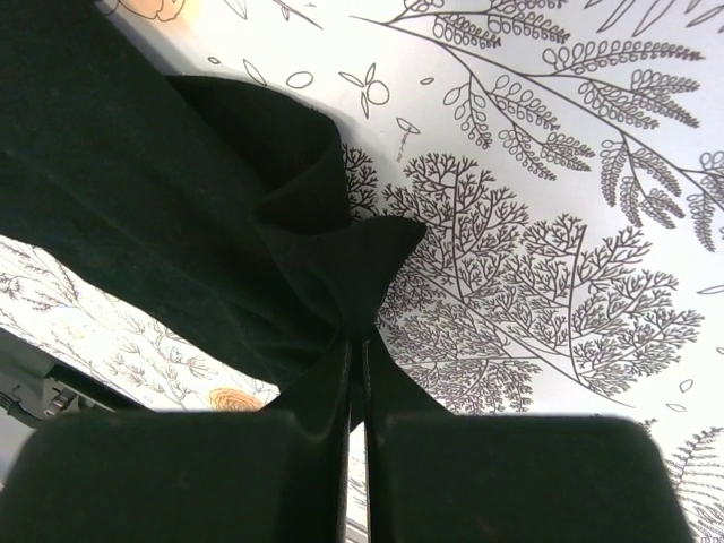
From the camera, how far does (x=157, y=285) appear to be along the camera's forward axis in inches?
6.73

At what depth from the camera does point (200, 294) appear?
0.544 ft

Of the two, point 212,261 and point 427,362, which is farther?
point 427,362

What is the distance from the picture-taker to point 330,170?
0.12 meters

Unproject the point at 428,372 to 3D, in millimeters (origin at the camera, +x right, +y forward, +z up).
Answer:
(26, 174, -38)

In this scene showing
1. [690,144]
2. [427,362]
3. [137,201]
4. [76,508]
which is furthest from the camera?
[427,362]

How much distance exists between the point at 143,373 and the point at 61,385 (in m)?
0.08

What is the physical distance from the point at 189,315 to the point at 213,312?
0.01 m

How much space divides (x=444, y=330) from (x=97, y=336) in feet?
0.60

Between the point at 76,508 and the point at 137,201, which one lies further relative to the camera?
the point at 137,201

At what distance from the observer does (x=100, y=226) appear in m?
0.15

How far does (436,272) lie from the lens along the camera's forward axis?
13.9cm

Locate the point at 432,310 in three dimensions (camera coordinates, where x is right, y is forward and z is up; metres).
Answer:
(0.024, 0.151, -0.011)

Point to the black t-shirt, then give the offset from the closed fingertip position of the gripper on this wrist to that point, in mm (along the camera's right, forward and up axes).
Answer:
(136,204), offset (-67, -17, 41)

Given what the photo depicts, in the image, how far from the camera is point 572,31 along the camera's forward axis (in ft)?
0.29

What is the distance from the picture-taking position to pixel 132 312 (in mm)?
205

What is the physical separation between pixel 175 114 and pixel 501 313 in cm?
11.3

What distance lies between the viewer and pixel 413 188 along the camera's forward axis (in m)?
0.12
